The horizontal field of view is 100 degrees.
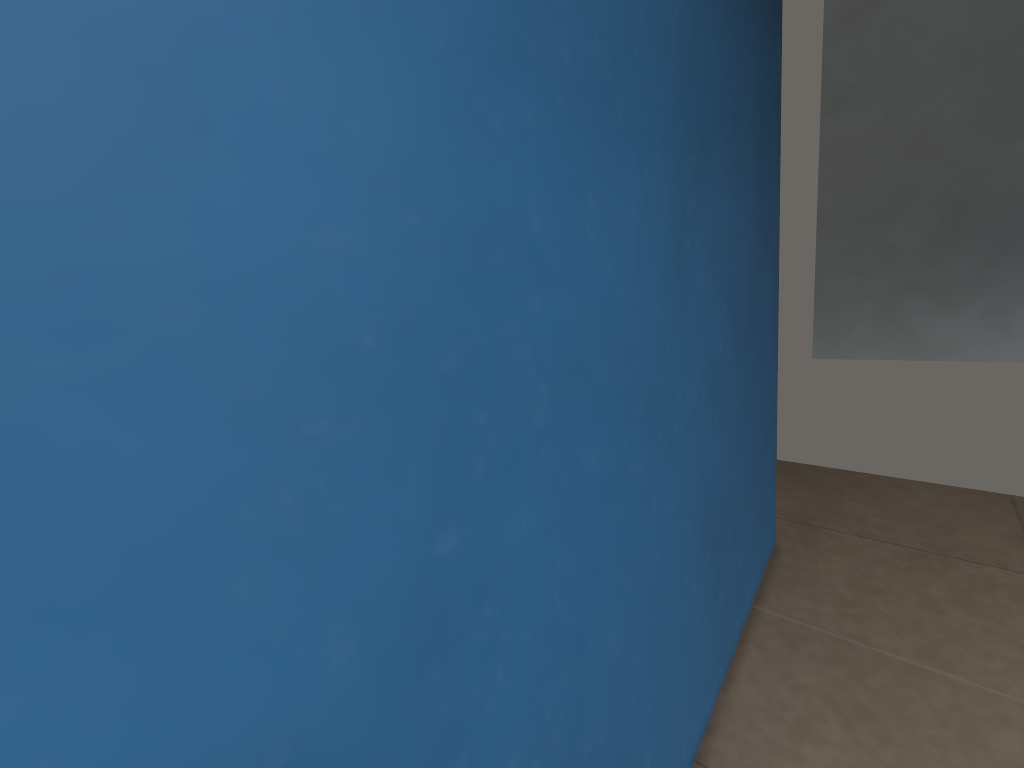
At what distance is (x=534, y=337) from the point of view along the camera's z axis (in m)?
0.496

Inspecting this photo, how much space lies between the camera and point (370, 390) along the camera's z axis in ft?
1.122

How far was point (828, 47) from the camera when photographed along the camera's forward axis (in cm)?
352.7

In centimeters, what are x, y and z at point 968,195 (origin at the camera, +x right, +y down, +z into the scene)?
(345.6, -142.7, 327.1)

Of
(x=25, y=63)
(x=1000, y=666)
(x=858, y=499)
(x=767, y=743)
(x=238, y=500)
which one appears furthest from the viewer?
(x=858, y=499)

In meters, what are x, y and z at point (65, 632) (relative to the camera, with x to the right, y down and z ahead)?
(-0.227, 0.127, 0.220)

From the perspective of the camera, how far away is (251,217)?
0.272 m

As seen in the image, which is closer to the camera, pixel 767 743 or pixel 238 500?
pixel 238 500

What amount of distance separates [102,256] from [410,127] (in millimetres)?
235

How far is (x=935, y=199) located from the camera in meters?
3.386

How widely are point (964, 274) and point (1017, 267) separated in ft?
0.897

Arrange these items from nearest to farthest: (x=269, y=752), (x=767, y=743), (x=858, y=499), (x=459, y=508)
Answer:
(x=269, y=752) → (x=459, y=508) → (x=767, y=743) → (x=858, y=499)

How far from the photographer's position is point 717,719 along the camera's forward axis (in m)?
1.178

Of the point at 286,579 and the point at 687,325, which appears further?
the point at 687,325

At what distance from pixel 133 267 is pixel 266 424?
0.112 m

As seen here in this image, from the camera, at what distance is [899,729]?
109.3cm

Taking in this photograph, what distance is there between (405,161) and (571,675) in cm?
66.3

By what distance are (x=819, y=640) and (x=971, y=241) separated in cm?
375.9

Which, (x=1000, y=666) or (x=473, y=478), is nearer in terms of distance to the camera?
(x=473, y=478)

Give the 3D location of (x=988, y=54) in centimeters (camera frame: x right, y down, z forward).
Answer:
(333.8, -230.8, 302.6)

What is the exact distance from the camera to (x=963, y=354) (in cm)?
353.3

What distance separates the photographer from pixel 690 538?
37.86 inches

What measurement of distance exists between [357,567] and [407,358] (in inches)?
6.78
